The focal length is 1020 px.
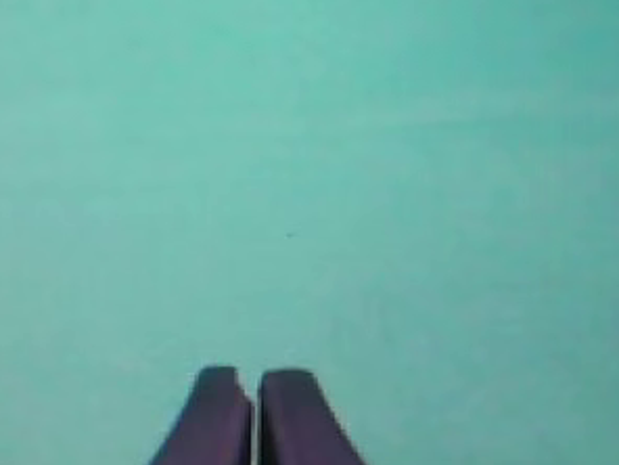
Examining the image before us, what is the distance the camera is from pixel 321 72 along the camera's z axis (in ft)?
1.26

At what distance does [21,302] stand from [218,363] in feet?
0.21

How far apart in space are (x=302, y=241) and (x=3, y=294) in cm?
9.1

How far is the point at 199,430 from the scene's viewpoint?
100mm

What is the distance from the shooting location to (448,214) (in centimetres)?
32.8

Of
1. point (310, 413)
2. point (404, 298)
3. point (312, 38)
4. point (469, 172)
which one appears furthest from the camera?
point (312, 38)

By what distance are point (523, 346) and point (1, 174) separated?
179mm

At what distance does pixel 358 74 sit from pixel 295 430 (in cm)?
29.5

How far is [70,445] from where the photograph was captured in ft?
0.88

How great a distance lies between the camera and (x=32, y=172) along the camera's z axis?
1.128 feet

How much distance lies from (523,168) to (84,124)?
0.15m

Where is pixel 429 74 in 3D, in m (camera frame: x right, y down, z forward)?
(0.045, -0.059, 0.383)

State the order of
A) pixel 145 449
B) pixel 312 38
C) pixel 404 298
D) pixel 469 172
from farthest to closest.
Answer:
pixel 312 38 > pixel 469 172 > pixel 404 298 > pixel 145 449

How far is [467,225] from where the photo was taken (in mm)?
324

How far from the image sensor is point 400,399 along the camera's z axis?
0.28 metres

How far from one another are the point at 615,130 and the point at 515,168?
0.137 ft

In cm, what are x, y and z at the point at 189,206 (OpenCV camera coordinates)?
(-3.9, -0.8, 33.1)

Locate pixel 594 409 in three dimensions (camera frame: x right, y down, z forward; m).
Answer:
(0.073, 0.045, 0.275)

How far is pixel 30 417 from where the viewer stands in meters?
0.27

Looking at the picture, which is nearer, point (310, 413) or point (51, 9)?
point (310, 413)

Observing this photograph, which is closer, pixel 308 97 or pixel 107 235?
pixel 107 235

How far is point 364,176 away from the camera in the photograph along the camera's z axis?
341 millimetres

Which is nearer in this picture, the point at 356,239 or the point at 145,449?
the point at 145,449
